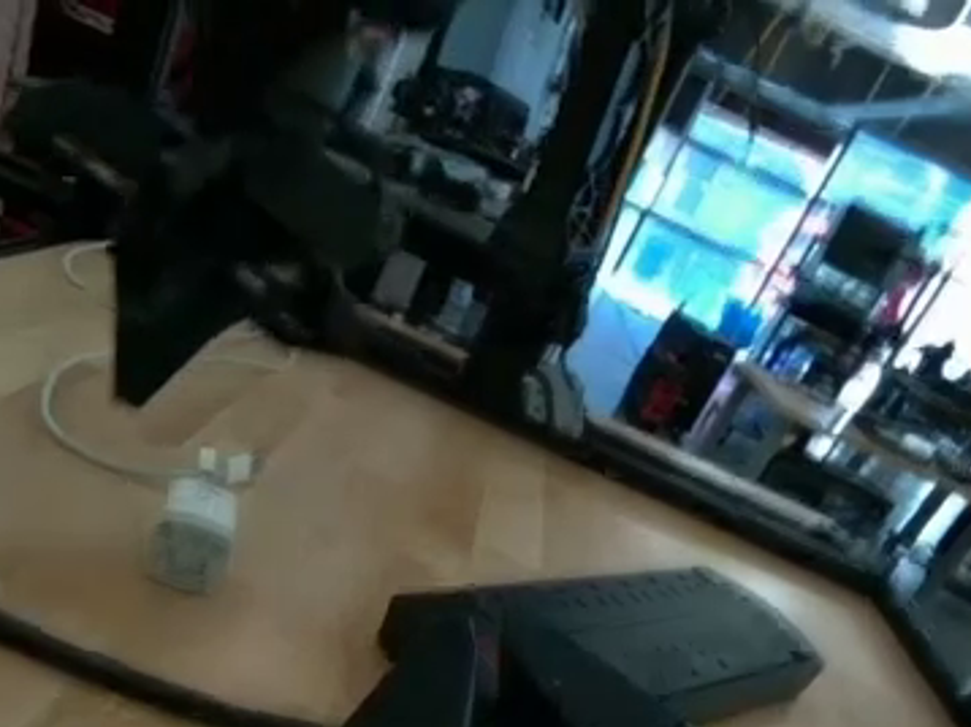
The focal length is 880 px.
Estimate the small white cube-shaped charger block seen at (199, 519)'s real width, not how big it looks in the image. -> About 3.0 centimeters across.
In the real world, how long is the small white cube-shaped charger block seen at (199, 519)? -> Estimated 4.6 centimeters.
